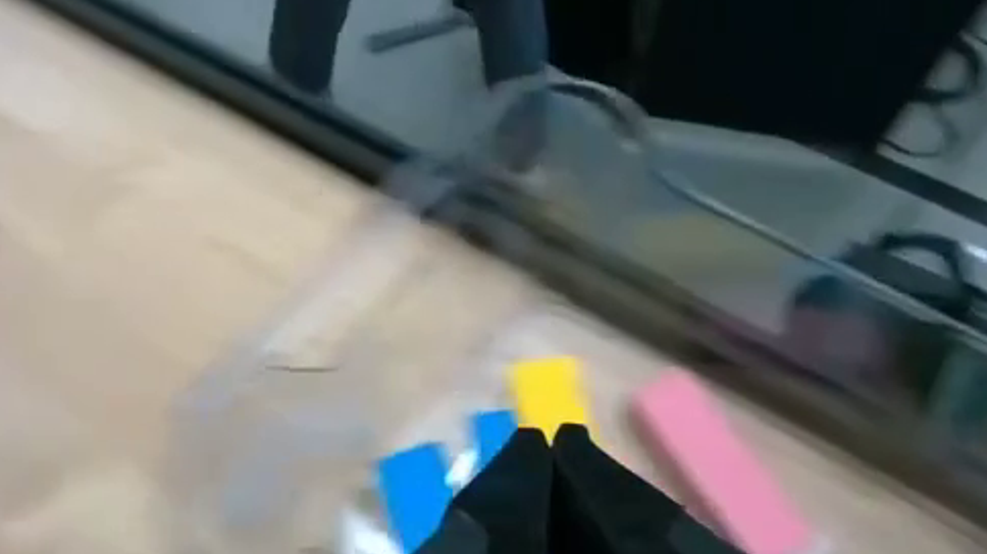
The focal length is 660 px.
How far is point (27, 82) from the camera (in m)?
0.345
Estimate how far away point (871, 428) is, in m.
0.241
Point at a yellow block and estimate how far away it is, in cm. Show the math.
Location: (551, 402)
Endpoints: (516, 406), (584, 392)
Span in pixels = sqrt((584 - 516)**2 + (406 - 392)**2) = 69 px
Physical span ~ 2.6 cm
Depth = focal length * physical span / span in pixels = 660 * 2.6 / 69 = 24.9 cm
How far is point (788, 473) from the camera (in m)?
0.249
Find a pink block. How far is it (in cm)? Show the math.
Location: (737, 493)
Endpoints: (690, 493), (747, 451)
Span in pixels = sqrt((747 - 690)**2 + (493 - 451)**2) = 71 px
Physical span ~ 2.6 cm
Depth = focal length * physical span / span in pixels = 660 * 2.6 / 71 = 24.2 cm
